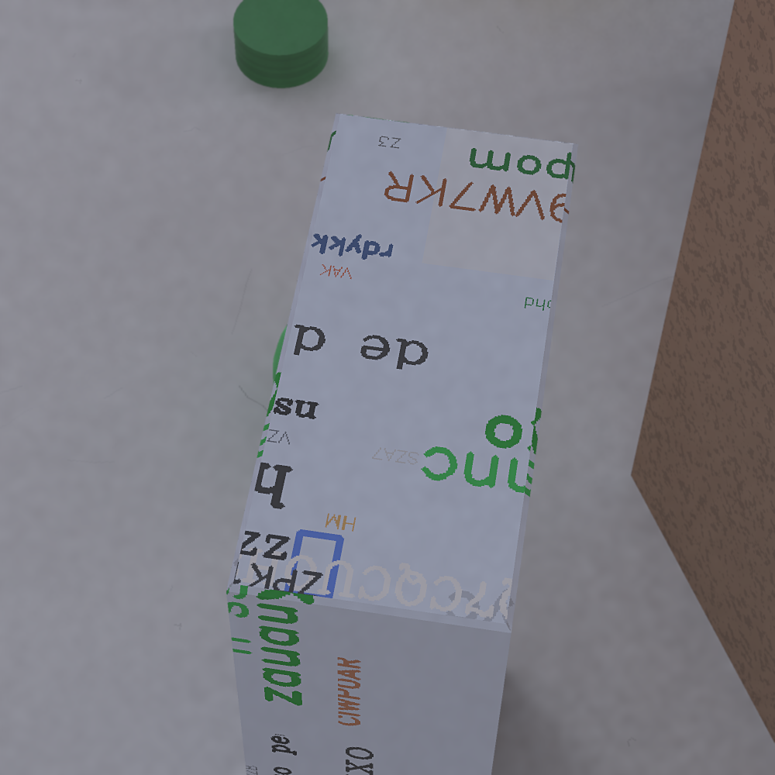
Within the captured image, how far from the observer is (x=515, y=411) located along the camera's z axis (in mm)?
277

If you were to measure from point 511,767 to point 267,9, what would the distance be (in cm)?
22.5

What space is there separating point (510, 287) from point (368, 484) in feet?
0.13

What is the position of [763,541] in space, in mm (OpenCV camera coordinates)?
(78, 32, 414)

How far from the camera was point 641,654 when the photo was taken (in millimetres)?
456

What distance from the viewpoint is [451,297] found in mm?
288

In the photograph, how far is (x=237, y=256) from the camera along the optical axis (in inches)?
20.42

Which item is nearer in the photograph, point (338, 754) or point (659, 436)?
point (338, 754)

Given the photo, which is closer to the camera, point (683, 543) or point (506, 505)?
point (506, 505)

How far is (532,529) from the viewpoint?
0.47 m

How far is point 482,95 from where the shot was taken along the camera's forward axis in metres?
0.55

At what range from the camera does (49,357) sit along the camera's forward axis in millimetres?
500

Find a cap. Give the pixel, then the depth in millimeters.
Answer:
[280,41], 543 millimeters

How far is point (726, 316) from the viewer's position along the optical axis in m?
0.40

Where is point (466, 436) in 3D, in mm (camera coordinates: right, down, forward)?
(11, 7, 275)

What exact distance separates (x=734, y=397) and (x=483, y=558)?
155 mm

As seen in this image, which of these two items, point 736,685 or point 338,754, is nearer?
point 338,754

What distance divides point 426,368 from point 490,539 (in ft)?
0.09
